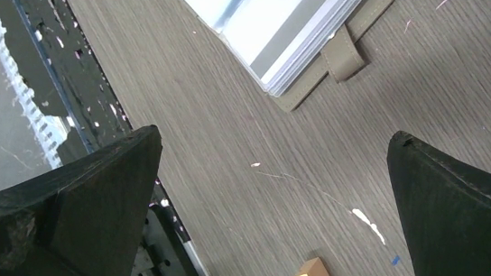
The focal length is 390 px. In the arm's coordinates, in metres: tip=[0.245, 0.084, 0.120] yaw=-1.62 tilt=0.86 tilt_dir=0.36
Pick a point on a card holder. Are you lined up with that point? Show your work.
Card holder: at (338, 62)
Where the gripper would land if lowered straight down: (348, 104)
Gap right in the image: about -0.003 m
Gap up in the image: about 0.027 m
Image right, in the arm's axes = (cos(yaw), sin(yaw)) = (cos(-1.62), sin(-1.62)) = (-0.049, -0.999)
Image up, in the arm's axes = (-sin(yaw), cos(yaw)) = (0.999, -0.049)
Move = gap right * image right + gap up * image up = -0.003 * (-0.049, -0.999) + 0.027 * (0.999, -0.049) = (0.027, 0.002) m
Goal = tip + move = (0.245, 0.084) + (0.027, 0.002) = (0.272, 0.086) m
Distance to move = sqrt(0.027^2 + 0.002^2) = 0.027 m
Lined up (within 0.02 m)? 0.027 >= 0.02, so no
